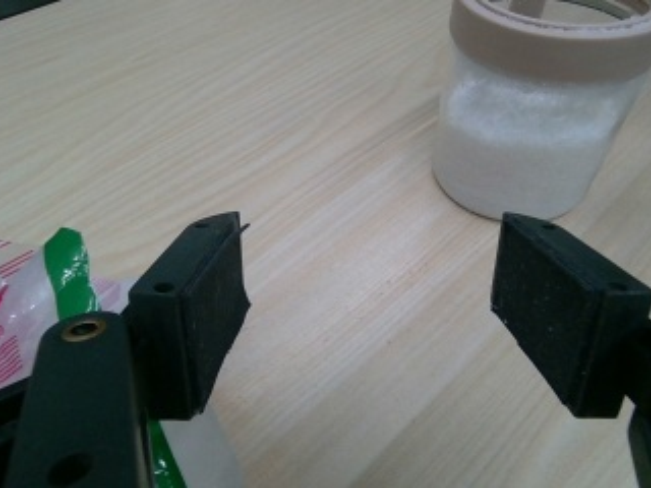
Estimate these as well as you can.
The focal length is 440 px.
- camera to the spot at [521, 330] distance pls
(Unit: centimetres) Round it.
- It's roughly 9 cm from the lens.
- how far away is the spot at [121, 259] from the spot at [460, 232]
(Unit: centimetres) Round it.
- I'd say 17 cm.
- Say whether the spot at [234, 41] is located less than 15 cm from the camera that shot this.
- no
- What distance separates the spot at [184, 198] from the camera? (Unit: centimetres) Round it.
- Its depth is about 24 cm.
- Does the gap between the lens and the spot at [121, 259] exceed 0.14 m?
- yes
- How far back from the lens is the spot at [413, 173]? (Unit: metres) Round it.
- 0.24 m from the camera.
